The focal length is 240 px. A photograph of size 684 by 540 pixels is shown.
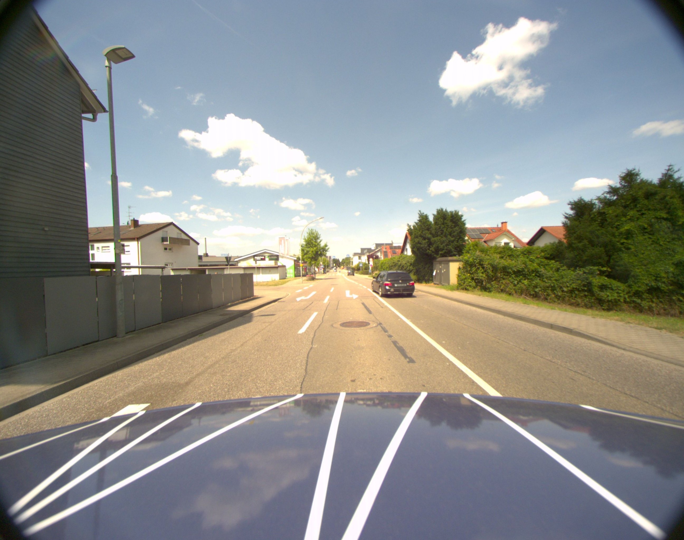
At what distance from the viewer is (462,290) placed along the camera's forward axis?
46.7 feet

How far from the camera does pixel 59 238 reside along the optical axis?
706cm

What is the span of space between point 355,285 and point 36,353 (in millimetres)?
21175

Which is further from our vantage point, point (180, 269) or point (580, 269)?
point (180, 269)

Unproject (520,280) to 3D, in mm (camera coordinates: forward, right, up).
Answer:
(13592, 10031, -453)

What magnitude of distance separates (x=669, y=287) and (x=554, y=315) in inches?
409

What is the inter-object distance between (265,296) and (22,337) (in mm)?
12313

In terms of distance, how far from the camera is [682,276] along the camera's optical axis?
1145cm

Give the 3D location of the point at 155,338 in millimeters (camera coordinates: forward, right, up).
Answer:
(6074, -4743, -1670)

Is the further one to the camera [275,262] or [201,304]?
[275,262]

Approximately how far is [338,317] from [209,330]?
4.06 m

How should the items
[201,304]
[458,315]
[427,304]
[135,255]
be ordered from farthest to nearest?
[135,255] > [427,304] > [201,304] > [458,315]

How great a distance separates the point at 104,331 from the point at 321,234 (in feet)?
115

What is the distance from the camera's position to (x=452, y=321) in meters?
7.52

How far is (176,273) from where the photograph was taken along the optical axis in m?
37.5

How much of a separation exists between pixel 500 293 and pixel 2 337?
1754 cm

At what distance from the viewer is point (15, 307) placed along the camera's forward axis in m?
3.98

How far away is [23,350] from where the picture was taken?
406 cm

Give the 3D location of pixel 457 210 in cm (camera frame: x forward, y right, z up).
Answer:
(1935, 922, 498)

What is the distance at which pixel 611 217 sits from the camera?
13.5 m

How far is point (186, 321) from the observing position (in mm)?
8168

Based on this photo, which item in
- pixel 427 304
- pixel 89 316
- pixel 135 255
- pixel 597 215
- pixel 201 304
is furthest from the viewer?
pixel 135 255

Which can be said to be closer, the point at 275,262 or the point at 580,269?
the point at 580,269
